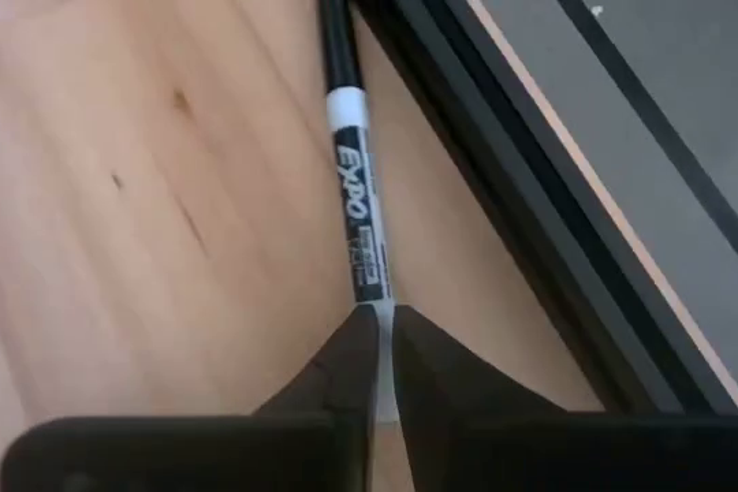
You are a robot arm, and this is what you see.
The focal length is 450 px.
Q1. Once the picture is given a quarter turn to the right, is the black cap seen at <340, 49> positioned higher or lower than the black frame rail seen at <528, 217>?
A. lower
B. higher
A1. B

Q2. So that the arms' paths don't cross, which object should the left-hand arm in the image handle, the black cap seen at <340, 49> or the black frame rail seen at <528, 217>?
A. the black cap
B. the black frame rail
A2. A

